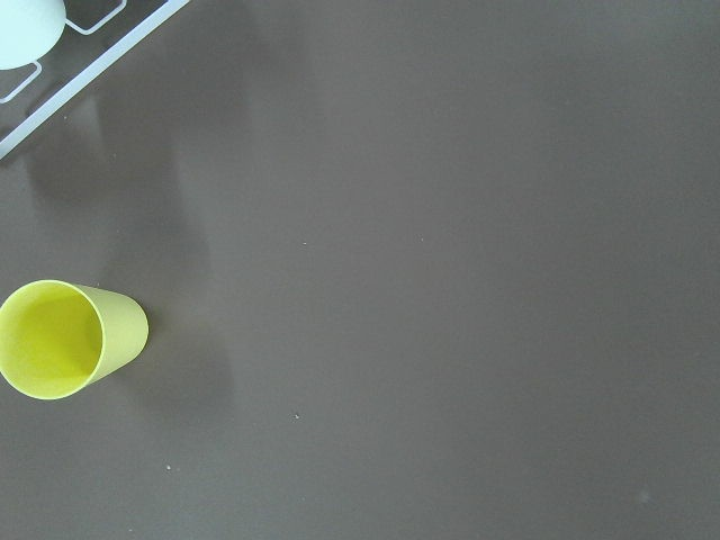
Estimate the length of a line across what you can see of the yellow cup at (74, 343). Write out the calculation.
Actual size ≈ 7.6 cm
Edge pixels: (74, 285), (74, 393)
Size in the image = 393 − 285 = 108 px
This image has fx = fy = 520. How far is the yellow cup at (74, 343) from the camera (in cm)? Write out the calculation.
Distance from the camera = focal length × actual size ÷ size in the image = 520 × 7.6 ÷ 108 = 36.6 cm
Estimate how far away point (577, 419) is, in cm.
39.0
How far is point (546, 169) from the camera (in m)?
0.396
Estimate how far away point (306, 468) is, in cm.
40.1
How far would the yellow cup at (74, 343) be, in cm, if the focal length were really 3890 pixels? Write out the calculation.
Distance from the camera = focal length × actual size ÷ size in the image = 3890 × 7.6 ÷ 108 = 273.7 cm
